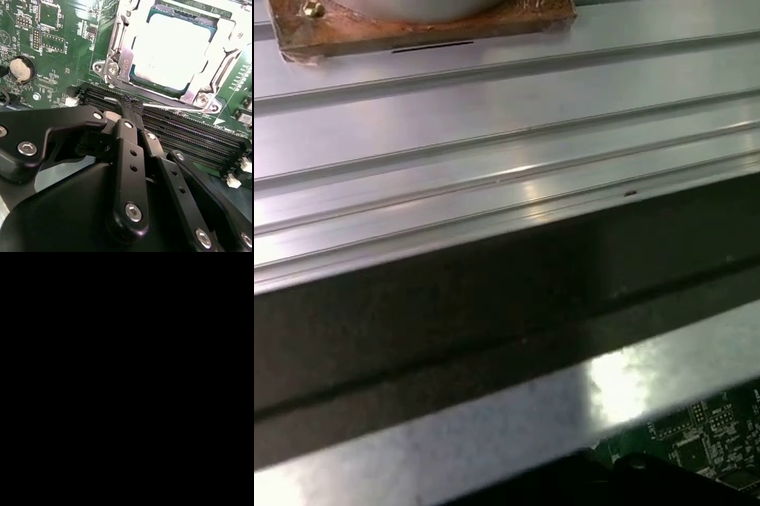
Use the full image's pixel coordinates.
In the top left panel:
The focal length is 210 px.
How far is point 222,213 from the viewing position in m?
0.090

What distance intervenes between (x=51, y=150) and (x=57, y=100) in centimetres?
10.8

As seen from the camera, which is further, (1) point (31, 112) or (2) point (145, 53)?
(2) point (145, 53)

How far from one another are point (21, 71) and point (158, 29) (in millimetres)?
118

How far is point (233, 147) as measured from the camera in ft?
0.569

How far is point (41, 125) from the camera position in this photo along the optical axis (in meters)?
0.083

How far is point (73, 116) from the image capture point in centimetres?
9.9

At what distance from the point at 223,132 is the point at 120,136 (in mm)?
105

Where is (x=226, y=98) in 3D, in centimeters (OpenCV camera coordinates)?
(7.3, -2.0, 15.6)

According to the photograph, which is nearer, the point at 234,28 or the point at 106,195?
the point at 106,195

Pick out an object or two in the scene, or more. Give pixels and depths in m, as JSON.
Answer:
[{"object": "coin battery", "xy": [22, 67], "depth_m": 0.169}, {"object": "cpu cover", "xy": [121, 59], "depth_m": 0.149}, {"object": "thin silver locking lever", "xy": [179, 108], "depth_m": 0.166}]

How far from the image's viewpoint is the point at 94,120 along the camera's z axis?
10.6cm

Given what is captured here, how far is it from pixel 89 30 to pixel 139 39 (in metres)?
0.039

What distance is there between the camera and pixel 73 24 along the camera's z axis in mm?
149

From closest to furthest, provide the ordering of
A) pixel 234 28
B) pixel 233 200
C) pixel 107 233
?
pixel 107 233
pixel 234 28
pixel 233 200

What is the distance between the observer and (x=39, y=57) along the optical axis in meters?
0.168

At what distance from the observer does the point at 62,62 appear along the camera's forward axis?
16.7cm

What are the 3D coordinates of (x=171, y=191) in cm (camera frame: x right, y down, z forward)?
(1.7, 2.5, 8.2)
